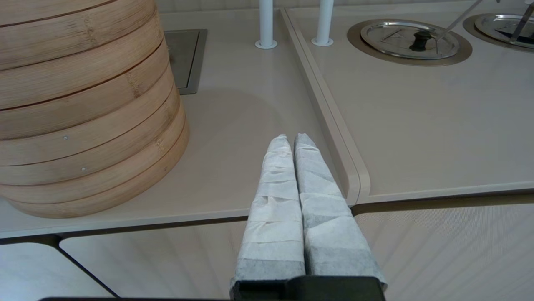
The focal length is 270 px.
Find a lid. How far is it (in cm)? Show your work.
Location: (401, 38)
Edges: (361, 33), (459, 46)
Size in the image = √((459 − 361)² + (46 − 33)²) = 99 px
True size ≈ 20.0 cm
Depth = focal length × true size ÷ size in the image = 270 × 20.0 ÷ 99 = 54.5 cm
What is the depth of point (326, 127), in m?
0.368
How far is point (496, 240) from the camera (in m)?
0.370
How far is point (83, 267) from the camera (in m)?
0.355
